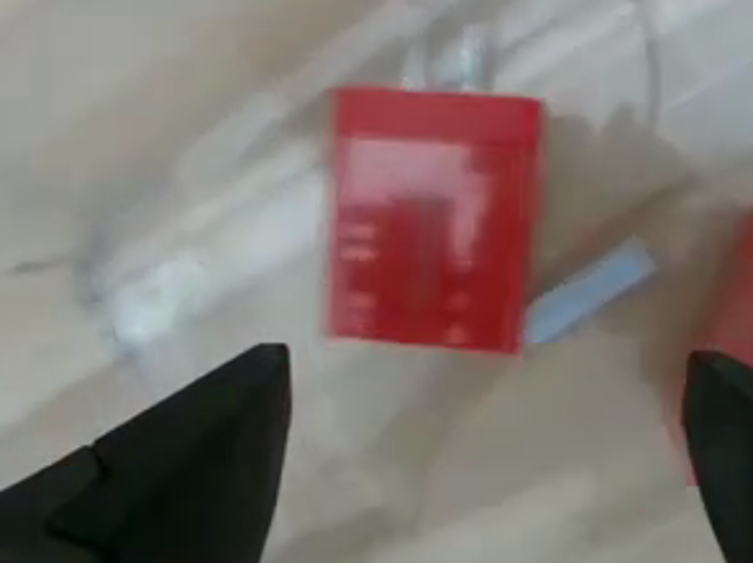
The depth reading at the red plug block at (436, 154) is 6.9 in.
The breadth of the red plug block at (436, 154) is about 1.7 in.
